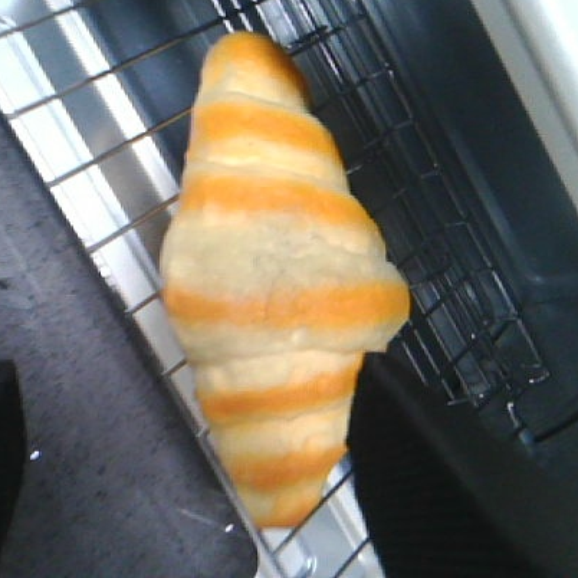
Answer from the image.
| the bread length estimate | 134 mm. |
